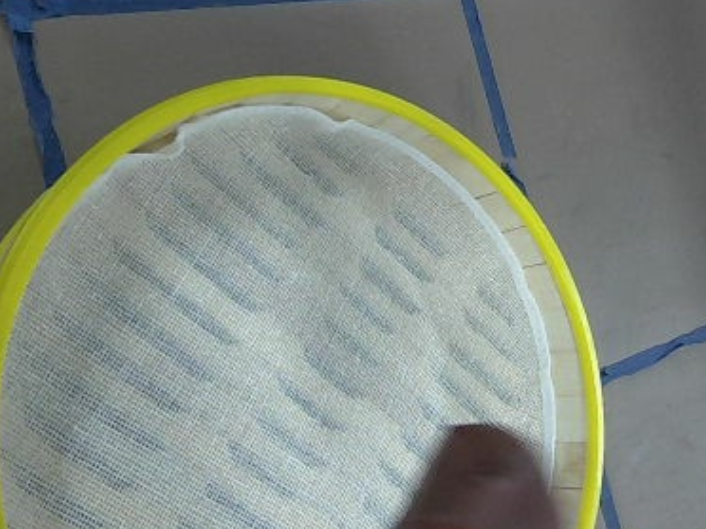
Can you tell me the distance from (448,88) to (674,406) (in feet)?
0.771

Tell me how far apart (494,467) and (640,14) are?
365 mm

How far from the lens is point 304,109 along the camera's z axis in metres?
0.300

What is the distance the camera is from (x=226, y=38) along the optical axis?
41.0cm

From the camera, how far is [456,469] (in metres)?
0.314

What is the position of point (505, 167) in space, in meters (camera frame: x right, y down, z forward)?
(0.085, -0.054, 0.484)

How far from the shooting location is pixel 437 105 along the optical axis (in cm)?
46.6

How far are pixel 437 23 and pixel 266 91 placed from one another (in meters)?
0.220

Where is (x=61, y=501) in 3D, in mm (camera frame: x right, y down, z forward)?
(-86, 70, 266)

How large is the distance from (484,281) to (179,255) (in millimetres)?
123

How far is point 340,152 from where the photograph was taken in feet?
1.067

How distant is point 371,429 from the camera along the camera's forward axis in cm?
32.0

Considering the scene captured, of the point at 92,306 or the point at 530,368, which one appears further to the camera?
the point at 530,368

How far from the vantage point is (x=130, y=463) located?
0.277 meters

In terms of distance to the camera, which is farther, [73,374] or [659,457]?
[659,457]

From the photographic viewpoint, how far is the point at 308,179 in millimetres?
320

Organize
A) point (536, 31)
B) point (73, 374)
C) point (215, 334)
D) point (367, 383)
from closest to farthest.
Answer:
point (73, 374)
point (215, 334)
point (367, 383)
point (536, 31)

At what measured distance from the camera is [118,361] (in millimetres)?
279

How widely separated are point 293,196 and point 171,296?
0.058m

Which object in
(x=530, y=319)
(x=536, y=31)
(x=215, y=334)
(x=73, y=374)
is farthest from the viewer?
(x=536, y=31)

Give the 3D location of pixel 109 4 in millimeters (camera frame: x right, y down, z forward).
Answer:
(-106, -113, 384)

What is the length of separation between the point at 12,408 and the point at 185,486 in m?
0.059

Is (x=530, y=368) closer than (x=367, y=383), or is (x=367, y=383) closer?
(x=367, y=383)
